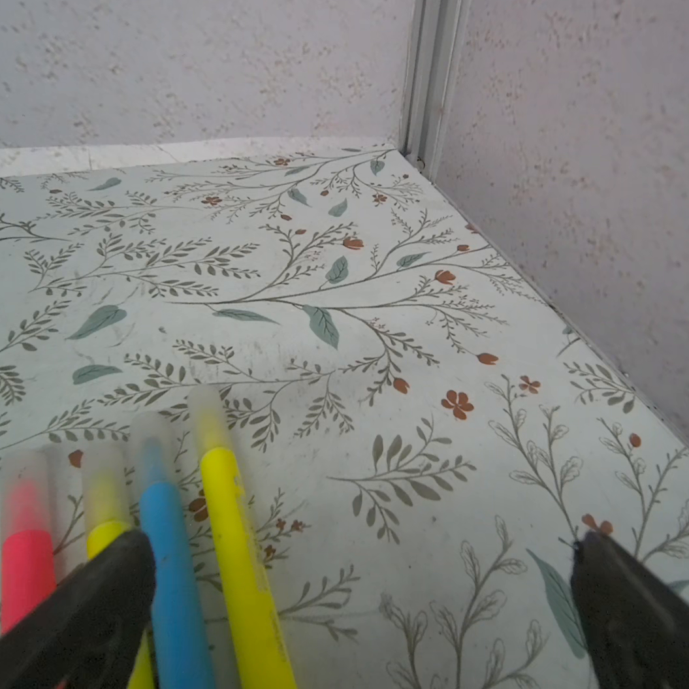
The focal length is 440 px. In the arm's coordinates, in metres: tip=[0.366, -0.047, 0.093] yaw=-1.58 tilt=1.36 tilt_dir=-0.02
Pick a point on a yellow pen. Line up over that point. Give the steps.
Yellow pen: pixel (268, 684)
Where the gripper would land: (351, 674)
Gap right in the picture ≈ -0.026 m
Gap up in the picture ≈ -0.005 m
Picture right, in the arm's axes = (cos(yaw), sin(yaw)) = (cos(-1.58), sin(-1.58)) = (-0.009, -1.000)
Picture up, in the arm's axes = (-sin(yaw), cos(yaw)) = (1.000, -0.009)
Move = gap right · picture right + gap up · picture up = -0.026 · (-0.009, -1.000) + (-0.005) · (1.000, -0.009) = (-0.005, 0.026) m
Target = tip + move = (0.366, -0.047) + (-0.005, 0.026) = (0.361, -0.021) m
Length of the move = √((-0.005)² + 0.026²) = 0.026 m
Lined up before moving (within 0.02 m)? 0.026 ≥ 0.02, so no
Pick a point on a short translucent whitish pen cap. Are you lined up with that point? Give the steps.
Short translucent whitish pen cap: pixel (24, 469)
Where the gripper would land: (351, 674)
Gap right in the picture ≈ -0.143 m
Gap up in the picture ≈ 0.066 m
Picture right, in the arm's axes = (cos(yaw), sin(yaw)) = (cos(-1.58), sin(-1.58)) = (-0.009, -1.000)
Picture up, in the arm's axes = (-sin(yaw), cos(yaw)) = (1.000, -0.009)
Move = gap right · picture right + gap up · picture up = -0.143 · (-0.009, -1.000) + 0.066 · (1.000, -0.009) = (0.067, 0.142) m
Target = tip + move = (0.366, -0.047) + (0.067, 0.142) = (0.433, 0.095) m
Length of the move = √(0.067² + 0.142²) = 0.157 m
Lined up (within 0.02 m)? 0.157 ≥ 0.02, so no
